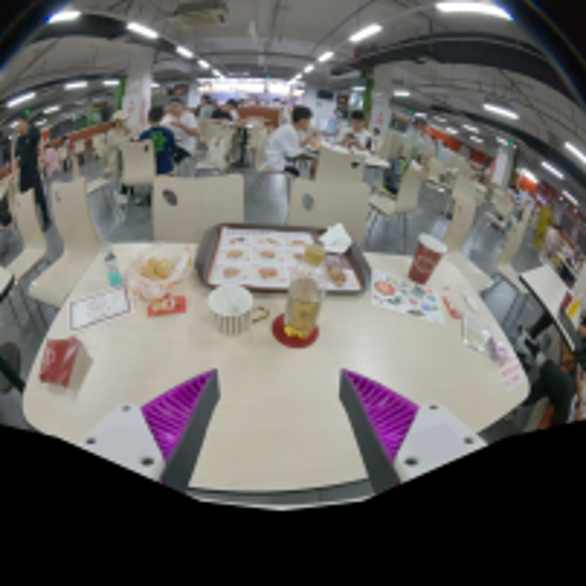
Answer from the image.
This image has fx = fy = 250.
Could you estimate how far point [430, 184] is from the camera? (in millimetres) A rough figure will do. 3936 millimetres
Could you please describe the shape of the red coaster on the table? The red coaster is round.
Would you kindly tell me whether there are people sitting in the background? Yes, there are.
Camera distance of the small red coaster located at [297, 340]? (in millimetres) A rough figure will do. 463 millimetres
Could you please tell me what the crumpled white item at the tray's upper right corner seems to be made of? Paper or tissue
